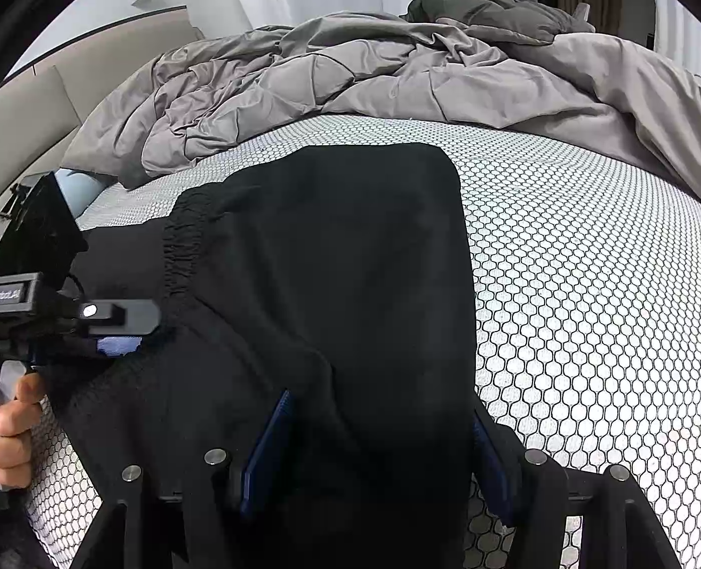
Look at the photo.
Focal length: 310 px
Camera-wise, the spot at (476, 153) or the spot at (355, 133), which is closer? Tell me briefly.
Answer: It's the spot at (476, 153).
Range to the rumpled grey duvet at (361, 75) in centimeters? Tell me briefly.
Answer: It's 44.0 centimeters away.
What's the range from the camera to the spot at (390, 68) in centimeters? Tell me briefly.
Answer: Maybe 42.7 centimeters.
